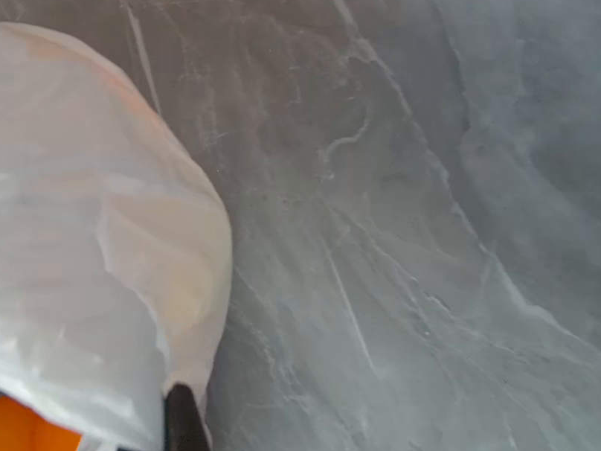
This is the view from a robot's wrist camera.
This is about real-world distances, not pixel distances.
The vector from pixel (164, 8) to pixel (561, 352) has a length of 28 cm.
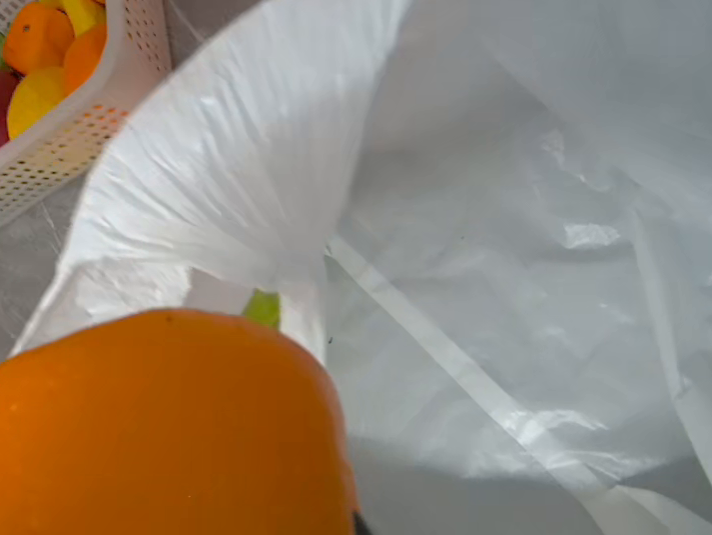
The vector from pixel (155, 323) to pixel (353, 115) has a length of 9 cm.
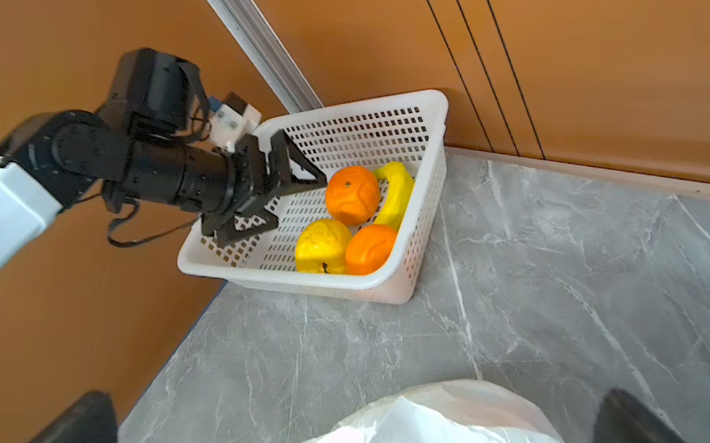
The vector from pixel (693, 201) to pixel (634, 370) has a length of 17 cm.
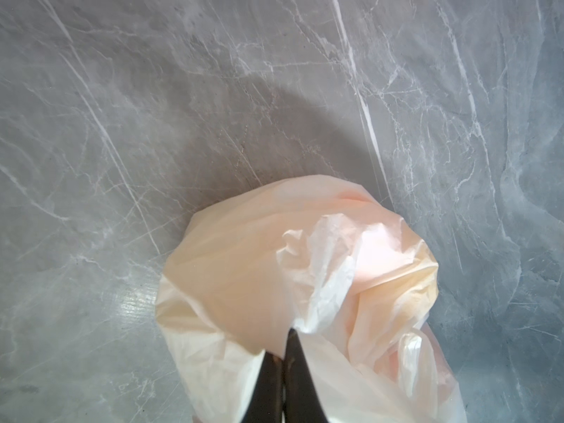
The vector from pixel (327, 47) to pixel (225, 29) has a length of 9 cm.
